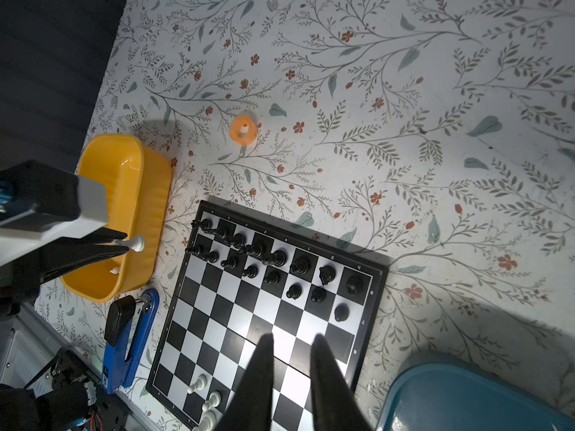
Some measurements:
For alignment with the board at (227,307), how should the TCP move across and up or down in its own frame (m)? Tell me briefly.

It's 0.087 m left and 0.173 m down.

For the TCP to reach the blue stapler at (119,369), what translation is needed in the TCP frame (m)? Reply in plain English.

To get to the blue stapler at (119,369): 0.267 m left, 0.290 m down and 0.174 m forward.

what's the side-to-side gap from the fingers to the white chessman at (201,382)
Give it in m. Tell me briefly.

Should be 0.121 m left.

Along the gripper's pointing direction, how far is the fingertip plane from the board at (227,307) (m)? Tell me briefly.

0.179 m more.

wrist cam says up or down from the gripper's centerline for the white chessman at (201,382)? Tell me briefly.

Down from the camera's view.

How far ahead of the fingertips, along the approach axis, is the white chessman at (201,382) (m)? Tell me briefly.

The white chessman at (201,382): 0.132 m.

